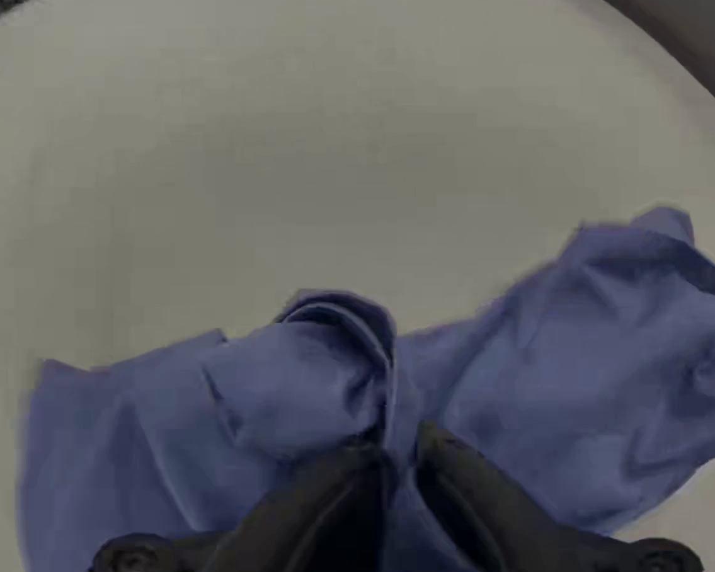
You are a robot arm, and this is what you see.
Of the surface at (640, 8) and the surface at (648, 160), nearest the camera position is the surface at (648, 160).
Seen from the camera, of the surface at (547, 5) and the surface at (449, 79) the further one is the surface at (547, 5).
The surface at (186, 25) appears at a camera distance of 32.1 centimetres.
The surface at (608, 67) is at a depth of 36.8 centimetres.
Along the camera's viewing axis, the surface at (625, 74) is 36.9 centimetres out.
A straight line from the surface at (640, 8) to the surface at (625, 74) would be 53.6 centimetres long.
The Euclidean distance from the surface at (547, 5) to the surface at (648, 160) measures 44.1 centimetres.
The surface at (449, 79) lies at a distance from the surface at (186, 25) of about 31.5 centimetres.
